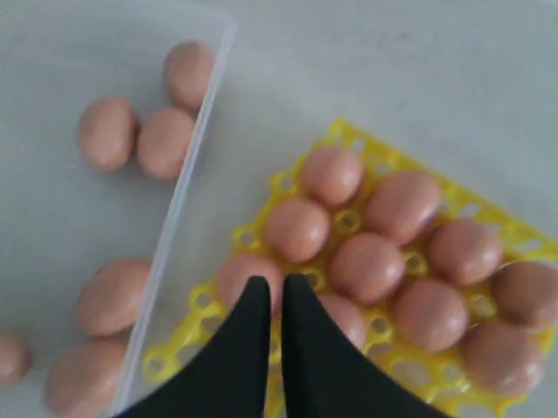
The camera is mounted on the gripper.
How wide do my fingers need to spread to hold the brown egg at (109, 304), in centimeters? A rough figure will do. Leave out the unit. 4
